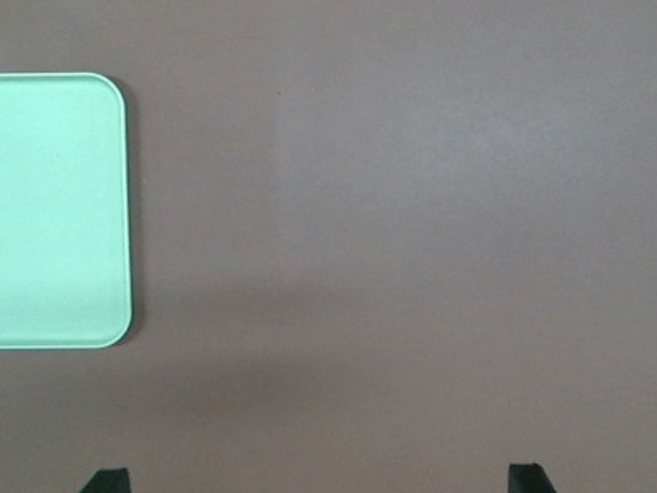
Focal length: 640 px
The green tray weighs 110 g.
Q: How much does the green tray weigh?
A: The green tray weighs 110 g.
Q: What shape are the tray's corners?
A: The tray's corners are rounded.
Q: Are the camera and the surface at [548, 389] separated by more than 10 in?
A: yep
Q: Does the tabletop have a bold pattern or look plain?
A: Plain, with a fine grain
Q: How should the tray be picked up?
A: Grip it by its rim
